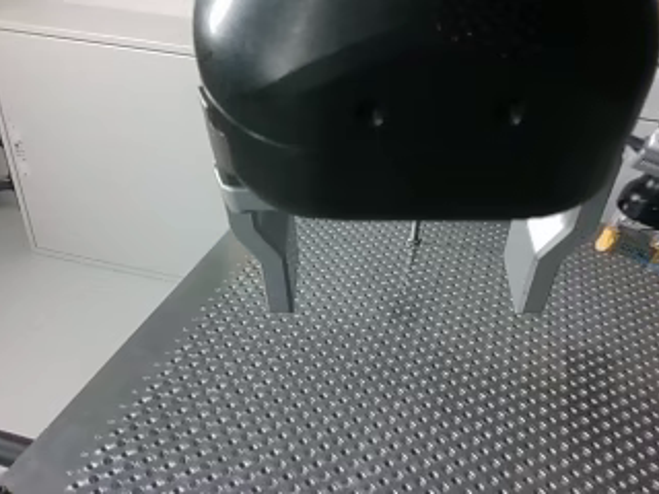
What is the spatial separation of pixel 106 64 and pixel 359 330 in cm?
126.3

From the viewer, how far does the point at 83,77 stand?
5.569 feet

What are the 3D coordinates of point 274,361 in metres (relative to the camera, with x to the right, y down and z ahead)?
(-0.057, 0.119, 0.653)

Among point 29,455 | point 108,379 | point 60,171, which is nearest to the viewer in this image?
point 29,455

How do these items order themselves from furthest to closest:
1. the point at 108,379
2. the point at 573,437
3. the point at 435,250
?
the point at 435,250
the point at 108,379
the point at 573,437

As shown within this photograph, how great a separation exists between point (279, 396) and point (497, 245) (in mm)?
417

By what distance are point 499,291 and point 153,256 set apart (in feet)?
4.64

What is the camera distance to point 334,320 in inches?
28.24

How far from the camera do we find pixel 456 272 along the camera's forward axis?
81.2 centimetres

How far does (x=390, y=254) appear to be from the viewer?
84.2 centimetres

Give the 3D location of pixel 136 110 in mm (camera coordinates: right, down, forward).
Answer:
(-510, -363, 1707)

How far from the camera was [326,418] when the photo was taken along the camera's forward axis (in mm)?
588

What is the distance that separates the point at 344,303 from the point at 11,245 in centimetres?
178.4

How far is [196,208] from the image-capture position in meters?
1.83

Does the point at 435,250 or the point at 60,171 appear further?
the point at 60,171

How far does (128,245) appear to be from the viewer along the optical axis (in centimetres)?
197.5

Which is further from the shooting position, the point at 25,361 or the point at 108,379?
the point at 25,361

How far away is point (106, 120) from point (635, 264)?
1.42 metres

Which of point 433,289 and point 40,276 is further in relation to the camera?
point 40,276

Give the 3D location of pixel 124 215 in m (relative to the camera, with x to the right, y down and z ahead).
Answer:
(-0.613, -0.095, 1.916)

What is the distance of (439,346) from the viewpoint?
2.244ft

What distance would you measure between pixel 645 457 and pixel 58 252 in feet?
6.28

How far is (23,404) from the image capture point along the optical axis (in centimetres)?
156.2
